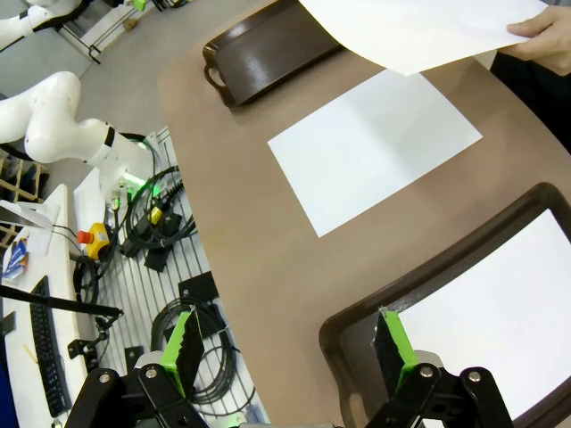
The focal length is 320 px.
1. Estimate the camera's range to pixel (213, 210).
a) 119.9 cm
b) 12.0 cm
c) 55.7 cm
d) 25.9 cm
c
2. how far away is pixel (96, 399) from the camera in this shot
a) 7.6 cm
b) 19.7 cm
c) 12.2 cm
a
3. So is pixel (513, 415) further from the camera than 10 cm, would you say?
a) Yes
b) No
a
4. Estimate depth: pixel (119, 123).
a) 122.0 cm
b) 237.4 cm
b
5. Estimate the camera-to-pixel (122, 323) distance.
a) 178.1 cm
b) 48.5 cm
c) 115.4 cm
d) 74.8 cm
d
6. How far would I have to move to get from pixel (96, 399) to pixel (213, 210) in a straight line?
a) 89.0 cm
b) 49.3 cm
b
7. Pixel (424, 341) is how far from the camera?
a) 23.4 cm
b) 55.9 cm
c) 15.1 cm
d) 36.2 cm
d
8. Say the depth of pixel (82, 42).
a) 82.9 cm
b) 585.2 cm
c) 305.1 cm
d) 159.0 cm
c
